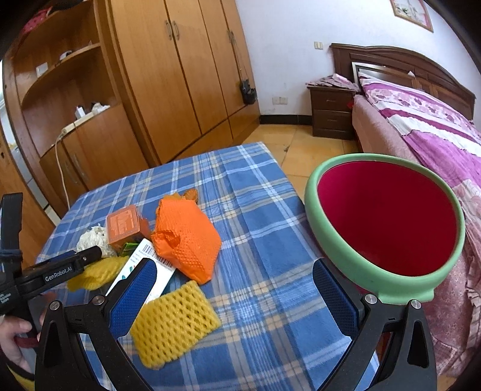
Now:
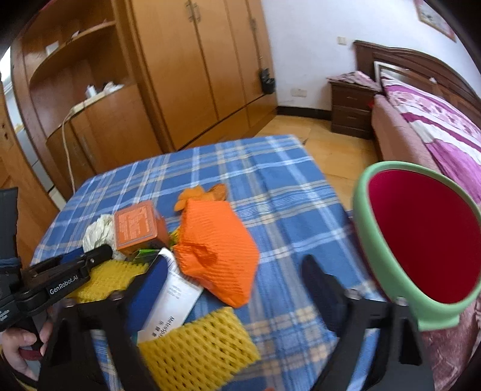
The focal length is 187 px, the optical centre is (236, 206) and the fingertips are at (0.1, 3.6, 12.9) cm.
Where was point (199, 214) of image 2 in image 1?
[170, 209]
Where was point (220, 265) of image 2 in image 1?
[185, 247]
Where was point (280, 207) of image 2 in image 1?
[242, 203]
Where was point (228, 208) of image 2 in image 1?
[193, 205]
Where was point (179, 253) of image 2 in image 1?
[154, 240]
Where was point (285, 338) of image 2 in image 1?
[243, 309]
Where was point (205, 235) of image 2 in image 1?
[174, 224]
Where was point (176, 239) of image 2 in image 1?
[153, 231]
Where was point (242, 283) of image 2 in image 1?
[204, 262]
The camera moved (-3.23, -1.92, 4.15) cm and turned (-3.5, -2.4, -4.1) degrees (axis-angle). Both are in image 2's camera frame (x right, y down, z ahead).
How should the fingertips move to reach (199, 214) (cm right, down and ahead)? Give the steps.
Same point in image 1: (170, 209)
Lens distortion: too large to triangulate
Depth by eye ≈ 15.0 cm
Right of the camera = (x - centre x) * depth / focal length = (199 - 236) * 15.0 / 187 = -3.0 cm
Down from the camera = (y - centre y) * depth / focal length = (214 - 206) * 15.0 / 187 = 0.6 cm
Offset = (right, down, depth) - fingertips = (-3.0, 0.6, 15.0) - (0.1, 3.6, 12.9) = (-3.1, -3.0, 2.1) cm
Between the fingers? no
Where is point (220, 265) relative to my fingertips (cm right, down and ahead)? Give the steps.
Same point in image 1: (185, 247)
Lens distortion: small
Corrected for the turn = (185, 247) rotated by (3.5, 2.4, 4.1) degrees = (191, 231)
Parallax in y = 231 - 265 = -34 px
Pixels from centre = 231 - 206 = 25 px
Depth = (focal length * move down - pixels from centre * move ahead) / parallax = (187 * (-1.92) - 25 * 4.15) / (-34) = (-359.04 - 103.75) / (-34) = -462.79 / (-34) = 13.6 cm
Right of the camera ≈ -1.2 cm
Down from the camera ≈ 4.5 cm
Offset = (right, down, depth) - fingertips = (-1.2, 4.5, 13.6) - (0.1, 3.6, 12.9) = (-1.3, 0.9, 0.7) cm
Between the fingers? yes
